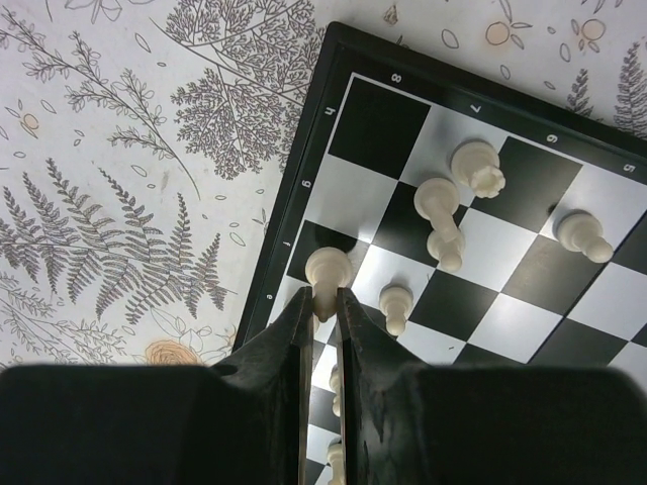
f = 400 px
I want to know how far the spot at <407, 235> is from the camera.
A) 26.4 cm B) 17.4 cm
B
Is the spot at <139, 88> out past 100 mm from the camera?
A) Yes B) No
A
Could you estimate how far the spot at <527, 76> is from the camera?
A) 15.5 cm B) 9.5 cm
A
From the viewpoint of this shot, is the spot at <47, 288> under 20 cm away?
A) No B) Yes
A
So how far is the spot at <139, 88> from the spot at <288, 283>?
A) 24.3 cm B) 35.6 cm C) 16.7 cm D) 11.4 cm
D
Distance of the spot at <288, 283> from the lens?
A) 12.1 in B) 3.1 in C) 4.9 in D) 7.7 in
D
